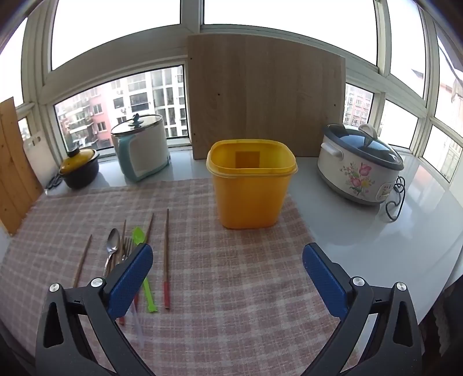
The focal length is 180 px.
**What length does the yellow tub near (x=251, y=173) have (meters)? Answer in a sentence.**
Tip to tip, the yellow tub near (x=251, y=173) measures about 0.173 m.

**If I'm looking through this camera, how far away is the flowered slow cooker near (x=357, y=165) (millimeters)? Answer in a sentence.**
The distance between the lens and the flowered slow cooker near (x=357, y=165) is 332 mm.

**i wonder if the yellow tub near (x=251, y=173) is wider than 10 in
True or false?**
false

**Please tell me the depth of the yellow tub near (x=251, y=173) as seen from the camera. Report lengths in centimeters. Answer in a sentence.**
The distance between the lens and the yellow tub near (x=251, y=173) is 24.8 cm.

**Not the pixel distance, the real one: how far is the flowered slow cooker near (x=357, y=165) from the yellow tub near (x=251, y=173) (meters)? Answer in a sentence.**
The flowered slow cooker near (x=357, y=165) and the yellow tub near (x=251, y=173) sit about 0.284 m from each other.

